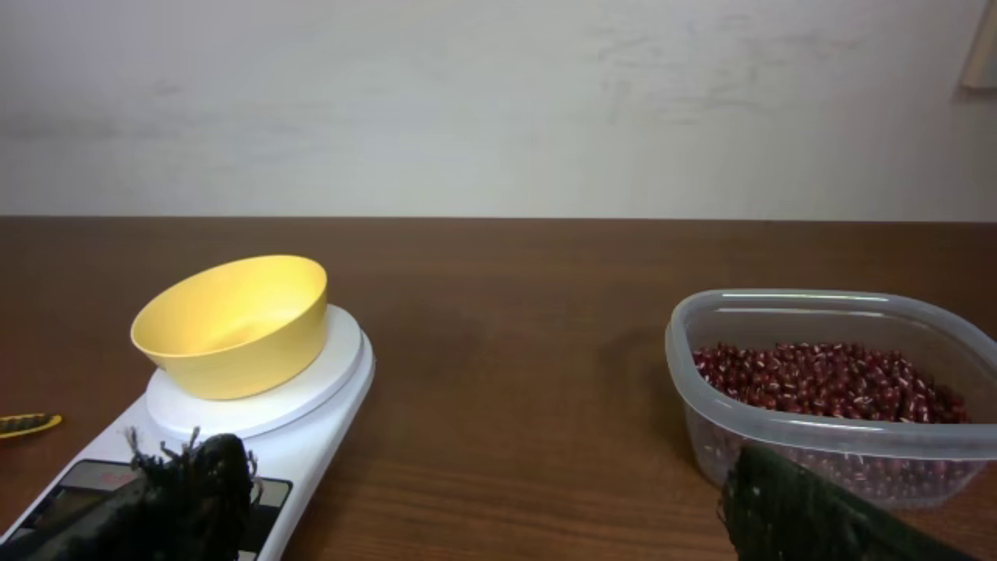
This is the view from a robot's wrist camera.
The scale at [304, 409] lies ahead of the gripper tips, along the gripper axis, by eighteen centimetres.
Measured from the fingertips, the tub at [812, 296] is twenty-nine centimetres away.
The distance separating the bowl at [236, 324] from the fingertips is thirty-four centimetres.
